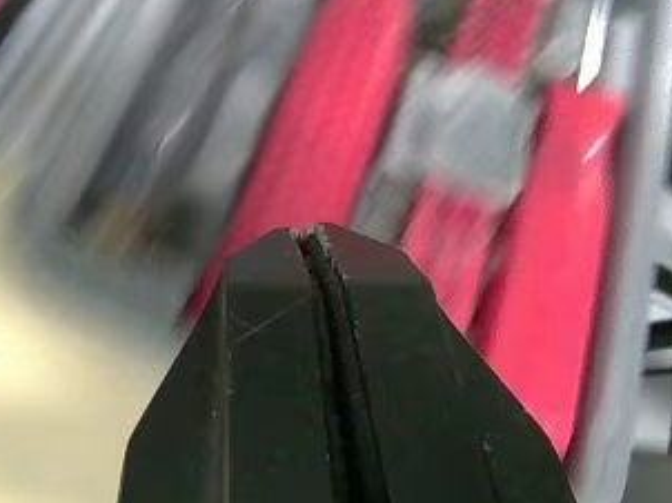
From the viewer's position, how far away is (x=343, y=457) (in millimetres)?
64

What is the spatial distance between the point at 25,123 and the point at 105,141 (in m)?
0.02

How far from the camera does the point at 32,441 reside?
0.492 feet

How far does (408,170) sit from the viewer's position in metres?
0.19

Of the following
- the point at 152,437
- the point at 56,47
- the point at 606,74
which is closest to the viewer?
the point at 152,437

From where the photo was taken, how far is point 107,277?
155 mm

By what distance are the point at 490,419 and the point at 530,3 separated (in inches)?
6.95

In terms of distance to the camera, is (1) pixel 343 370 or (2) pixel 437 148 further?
(2) pixel 437 148

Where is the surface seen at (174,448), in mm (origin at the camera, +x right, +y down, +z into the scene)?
(-12, 14, 64)

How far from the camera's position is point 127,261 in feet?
0.52

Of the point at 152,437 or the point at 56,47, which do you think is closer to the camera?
the point at 152,437

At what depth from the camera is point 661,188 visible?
214 millimetres

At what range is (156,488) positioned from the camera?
0.06 metres

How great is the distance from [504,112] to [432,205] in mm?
34

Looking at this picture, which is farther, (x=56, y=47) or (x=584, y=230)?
(x=584, y=230)

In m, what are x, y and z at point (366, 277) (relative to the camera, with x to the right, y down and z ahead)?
(0.002, 0.002, 0.079)

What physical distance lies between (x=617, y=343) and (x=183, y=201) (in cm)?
9.1

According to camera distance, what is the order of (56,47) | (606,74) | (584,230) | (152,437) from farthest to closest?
(606,74) → (584,230) → (56,47) → (152,437)

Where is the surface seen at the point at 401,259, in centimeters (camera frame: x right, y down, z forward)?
(0.6, 0.1, 8.4)

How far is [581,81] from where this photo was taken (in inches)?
8.51

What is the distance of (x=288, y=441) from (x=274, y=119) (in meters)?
0.13

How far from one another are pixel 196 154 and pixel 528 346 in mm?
74

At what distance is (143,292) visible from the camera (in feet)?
0.52
